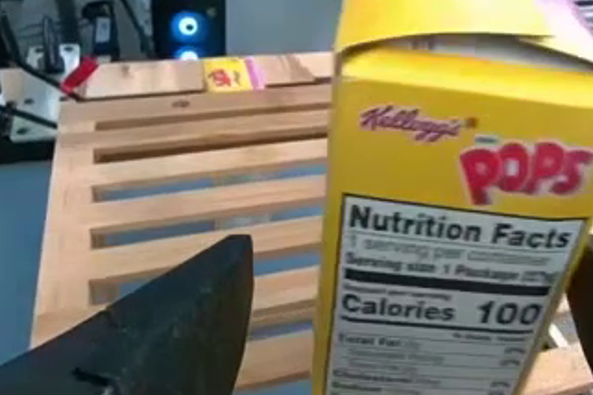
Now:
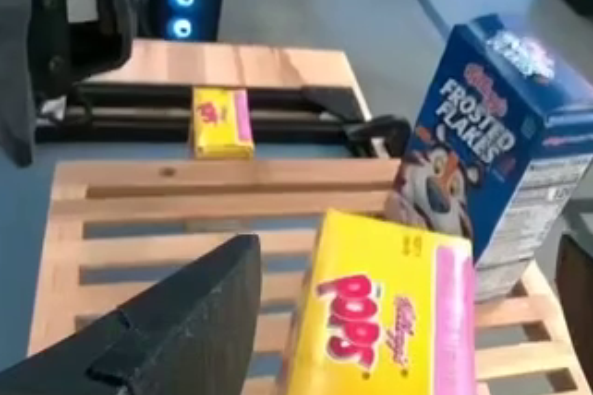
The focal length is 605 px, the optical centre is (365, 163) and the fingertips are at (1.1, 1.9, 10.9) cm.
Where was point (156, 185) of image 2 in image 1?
[170, 115]
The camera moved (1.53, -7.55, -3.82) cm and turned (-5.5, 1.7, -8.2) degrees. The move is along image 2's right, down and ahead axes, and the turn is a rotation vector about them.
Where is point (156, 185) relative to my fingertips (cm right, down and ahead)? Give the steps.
Same point in image 1: (170, 115)
Lens distortion: small
Without the rotation = (170, 115) rotated by (5.5, -1.7, 8.2) degrees = (160, 26)
Parallax in y = 26 - 185 = -159 px
Pixels from centre = 26 - 163 = -137 px
Depth = (focal length × move down - pixels from centre × move ahead) / parallax = (605 × (-7.55) - (-137) × (-3.82)) / (-159) = (-4567.75 - 523.34) / (-159) = -5091.09 / (-159) = 32.0 cm
Right of the camera = (x - centre x) × depth / focal length = (156 - 365) × 32.0 / 605 = -11.1 cm
Down from the camera = (y - centre y) × depth / focal length = (185 - 163) × 32.0 / 605 = 1.2 cm
Offset = (right, down, depth) - fingertips = (-11.1, 1.2, 32.0) - (1.1, 1.9, 10.9) = (-12.2, -0.7, 21.1) cm
Would closing now pinch that exact spot? no
